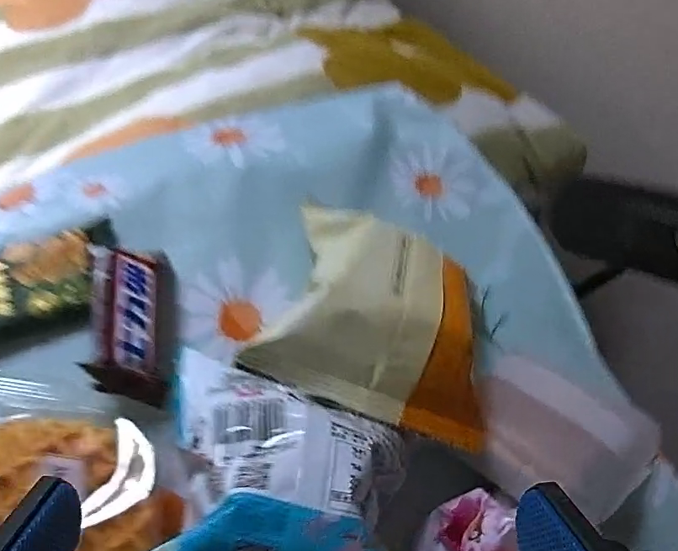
foreground pick, the spot at (289, 460) vs the spot at (442, 256): The spot at (289, 460).
camera range to the spot at (242, 56): 0.62 m.
further back: the spot at (324, 128) or the spot at (419, 246): The spot at (324, 128).
dist the spot at (289, 460) to the spot at (442, 256): 0.12 m.
the spot at (453, 431) depth value: 0.21 m.
the spot at (419, 246) to the spot at (242, 56) dist: 0.49 m.
the spot at (409, 261) camera range: 0.23 m.
